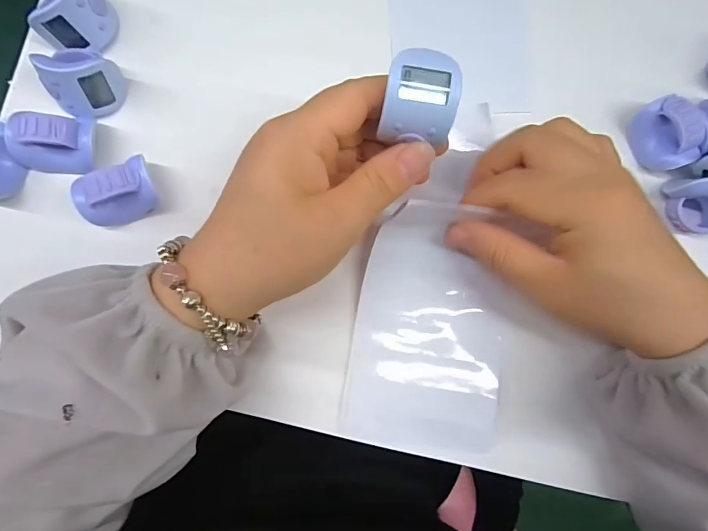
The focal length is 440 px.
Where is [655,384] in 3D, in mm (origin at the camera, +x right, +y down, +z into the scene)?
(139, 55, 201)

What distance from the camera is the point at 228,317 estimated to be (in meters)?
0.19

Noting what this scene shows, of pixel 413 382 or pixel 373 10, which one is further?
pixel 373 10

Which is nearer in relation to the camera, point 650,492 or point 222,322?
point 222,322

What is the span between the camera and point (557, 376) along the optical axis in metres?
0.25

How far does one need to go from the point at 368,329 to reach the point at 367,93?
13.7 cm

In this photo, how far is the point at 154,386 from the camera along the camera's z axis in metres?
0.17

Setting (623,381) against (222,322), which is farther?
(623,381)

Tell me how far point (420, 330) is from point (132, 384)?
15.9 cm

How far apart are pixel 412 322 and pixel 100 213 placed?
0.600 feet

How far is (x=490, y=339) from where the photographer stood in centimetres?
25.4

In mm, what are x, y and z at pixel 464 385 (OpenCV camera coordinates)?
(65, 70, 255)

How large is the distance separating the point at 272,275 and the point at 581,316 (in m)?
0.14

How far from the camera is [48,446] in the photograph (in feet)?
0.56

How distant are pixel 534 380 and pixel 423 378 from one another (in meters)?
0.06

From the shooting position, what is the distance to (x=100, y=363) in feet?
0.54

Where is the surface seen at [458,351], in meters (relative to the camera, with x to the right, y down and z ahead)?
(0.062, 0.051, 0.259)

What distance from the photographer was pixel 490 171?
0.22 meters

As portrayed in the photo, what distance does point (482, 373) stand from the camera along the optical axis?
0.833ft

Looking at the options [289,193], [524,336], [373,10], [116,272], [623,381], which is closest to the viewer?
[289,193]

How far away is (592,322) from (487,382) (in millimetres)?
72

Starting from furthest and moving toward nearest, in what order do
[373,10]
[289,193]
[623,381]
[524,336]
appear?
[373,10]
[524,336]
[623,381]
[289,193]

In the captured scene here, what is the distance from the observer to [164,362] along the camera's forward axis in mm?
174
